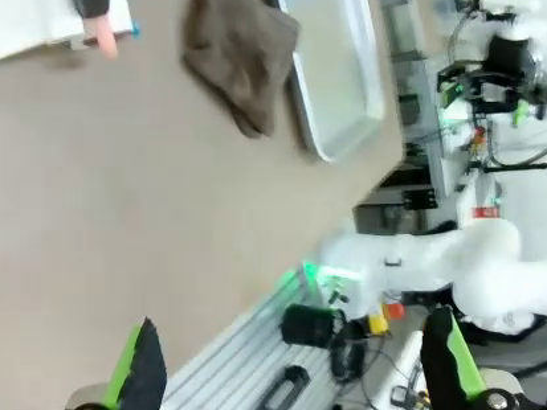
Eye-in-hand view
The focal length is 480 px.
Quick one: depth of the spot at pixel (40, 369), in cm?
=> 34.6cm.
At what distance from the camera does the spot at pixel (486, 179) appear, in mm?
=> 2355mm.
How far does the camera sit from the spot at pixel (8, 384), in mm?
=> 320mm.
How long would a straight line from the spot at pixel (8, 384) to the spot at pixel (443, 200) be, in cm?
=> 190.5cm.
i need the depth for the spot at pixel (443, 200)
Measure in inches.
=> 77.8in.
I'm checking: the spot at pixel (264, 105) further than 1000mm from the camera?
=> No.
